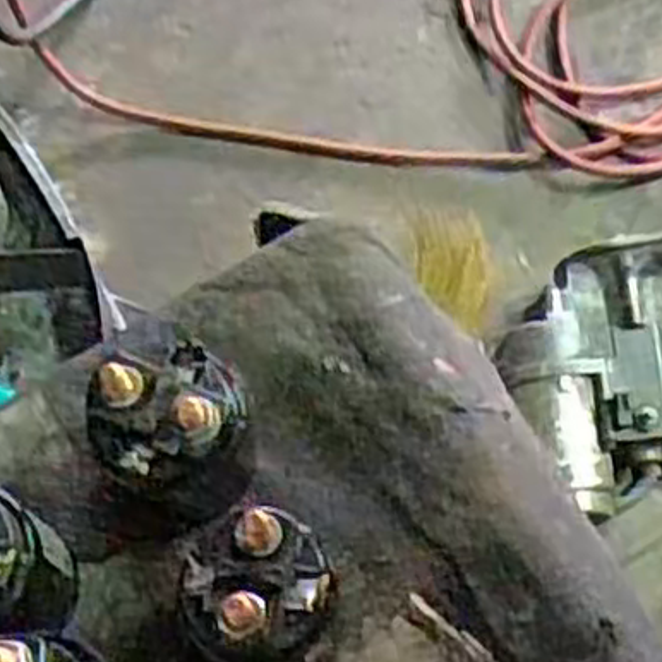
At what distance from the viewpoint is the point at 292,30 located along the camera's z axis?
1.23 meters

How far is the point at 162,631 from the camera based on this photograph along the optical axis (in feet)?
1.42

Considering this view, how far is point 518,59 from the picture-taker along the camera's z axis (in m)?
1.17

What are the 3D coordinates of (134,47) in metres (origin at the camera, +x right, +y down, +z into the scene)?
(-0.179, -0.260, 1.186)

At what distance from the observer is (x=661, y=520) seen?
0.99m

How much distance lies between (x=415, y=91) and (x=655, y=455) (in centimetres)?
42.6

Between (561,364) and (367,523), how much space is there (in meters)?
0.55

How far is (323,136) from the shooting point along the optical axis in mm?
1161

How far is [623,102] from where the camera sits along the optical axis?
1133mm

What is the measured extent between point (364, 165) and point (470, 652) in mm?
780

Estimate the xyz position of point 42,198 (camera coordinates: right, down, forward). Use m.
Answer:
(-0.162, -0.073, 0.718)

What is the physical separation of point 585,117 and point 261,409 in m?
0.75

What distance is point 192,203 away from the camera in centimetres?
112.8

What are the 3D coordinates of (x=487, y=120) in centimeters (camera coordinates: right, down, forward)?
(15.0, -19.5, 116.0)

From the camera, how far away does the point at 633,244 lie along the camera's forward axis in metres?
0.98

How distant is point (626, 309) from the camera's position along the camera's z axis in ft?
3.17
